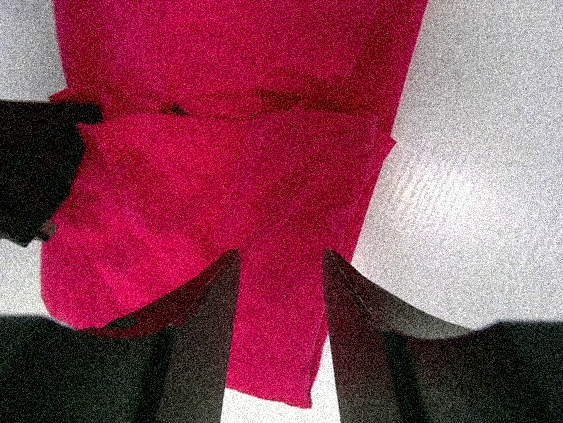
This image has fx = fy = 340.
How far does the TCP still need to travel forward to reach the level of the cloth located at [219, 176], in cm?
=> 8.1
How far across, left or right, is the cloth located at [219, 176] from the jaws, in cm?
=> left 4.0
